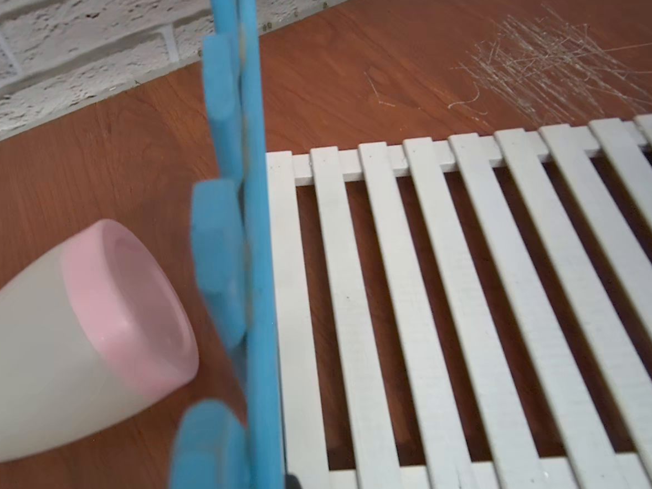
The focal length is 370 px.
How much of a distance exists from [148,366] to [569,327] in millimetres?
226

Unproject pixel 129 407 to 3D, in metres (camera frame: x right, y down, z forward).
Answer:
(-0.085, 0.067, 0.145)

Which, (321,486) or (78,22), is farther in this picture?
(78,22)

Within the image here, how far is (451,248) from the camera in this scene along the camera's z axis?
0.242 meters

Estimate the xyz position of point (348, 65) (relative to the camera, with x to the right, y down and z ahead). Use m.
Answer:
(0.016, -0.148, 0.356)

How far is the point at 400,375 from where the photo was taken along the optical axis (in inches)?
8.33

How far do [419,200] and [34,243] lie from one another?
0.270 meters

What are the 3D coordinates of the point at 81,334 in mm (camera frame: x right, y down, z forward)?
(-92, 31, 124)

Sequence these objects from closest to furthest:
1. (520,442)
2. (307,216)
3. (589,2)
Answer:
(520,442), (307,216), (589,2)

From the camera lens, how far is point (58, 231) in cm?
24.4

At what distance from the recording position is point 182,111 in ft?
1.030

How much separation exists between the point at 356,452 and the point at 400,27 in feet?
1.163

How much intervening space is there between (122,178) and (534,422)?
0.996ft

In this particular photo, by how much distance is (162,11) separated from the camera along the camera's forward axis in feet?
1.106

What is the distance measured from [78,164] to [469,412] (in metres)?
0.317

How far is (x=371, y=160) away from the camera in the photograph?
274 millimetres

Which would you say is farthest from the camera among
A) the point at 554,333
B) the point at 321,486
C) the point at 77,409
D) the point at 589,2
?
the point at 589,2

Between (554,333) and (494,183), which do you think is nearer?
(554,333)

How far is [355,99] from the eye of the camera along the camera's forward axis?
332mm

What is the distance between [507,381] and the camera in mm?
205

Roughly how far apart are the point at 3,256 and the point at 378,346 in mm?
263

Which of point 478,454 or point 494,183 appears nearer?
point 478,454

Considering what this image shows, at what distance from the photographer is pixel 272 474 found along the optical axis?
0.186 feet
